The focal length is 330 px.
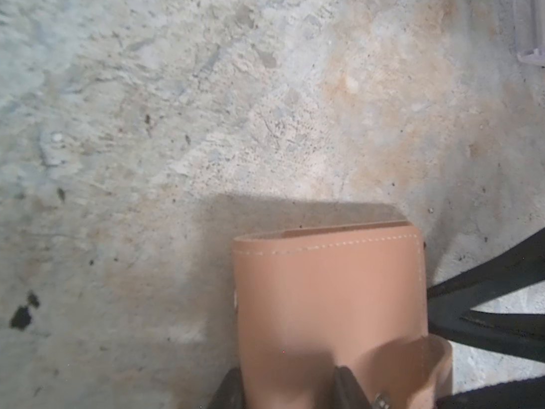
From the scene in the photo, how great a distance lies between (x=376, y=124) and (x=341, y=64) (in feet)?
0.079

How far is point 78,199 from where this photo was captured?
0.259 feet

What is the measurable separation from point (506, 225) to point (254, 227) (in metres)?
0.140

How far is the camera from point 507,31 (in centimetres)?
16.3

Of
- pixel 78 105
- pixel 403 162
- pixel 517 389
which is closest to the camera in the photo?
pixel 78 105

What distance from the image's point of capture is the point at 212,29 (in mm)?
92

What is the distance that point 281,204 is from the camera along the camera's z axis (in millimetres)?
103

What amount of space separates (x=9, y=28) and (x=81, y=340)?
0.215ft

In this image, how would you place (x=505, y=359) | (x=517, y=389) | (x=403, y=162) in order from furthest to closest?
(x=505, y=359) > (x=403, y=162) > (x=517, y=389)

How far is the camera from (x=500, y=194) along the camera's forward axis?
0.160 metres

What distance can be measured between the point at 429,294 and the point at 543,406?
4.7cm

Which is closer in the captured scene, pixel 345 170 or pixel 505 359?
pixel 345 170

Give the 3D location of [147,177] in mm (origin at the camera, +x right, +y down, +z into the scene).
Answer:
(-31, -7, 86)

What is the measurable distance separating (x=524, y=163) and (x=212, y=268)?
174mm

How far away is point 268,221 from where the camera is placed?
101 millimetres

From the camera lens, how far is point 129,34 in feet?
0.272

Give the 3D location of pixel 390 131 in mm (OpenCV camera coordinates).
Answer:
(45, -26, 124)

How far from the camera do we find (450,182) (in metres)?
0.142

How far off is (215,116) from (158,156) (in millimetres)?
19

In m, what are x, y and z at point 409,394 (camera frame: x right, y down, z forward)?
(0.046, 0.059, 0.112)

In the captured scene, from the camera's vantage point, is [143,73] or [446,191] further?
[446,191]

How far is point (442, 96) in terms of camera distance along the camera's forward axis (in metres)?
0.139

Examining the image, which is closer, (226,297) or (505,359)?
(226,297)
